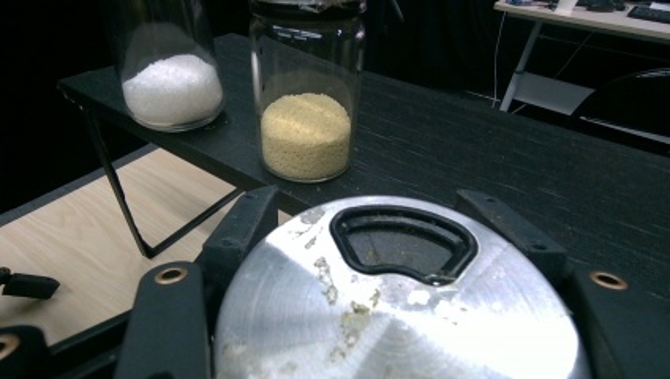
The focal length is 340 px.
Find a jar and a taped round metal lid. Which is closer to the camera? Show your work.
Jar: at (305, 32), depth ≈ 14.9 cm
Taped round metal lid: at (383, 291), depth ≈ 6.3 cm
Compare the depths: 6.3 < 14.9
Closer: taped round metal lid
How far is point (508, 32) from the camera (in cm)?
181.4
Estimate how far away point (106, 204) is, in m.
0.48
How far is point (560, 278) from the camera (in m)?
0.07
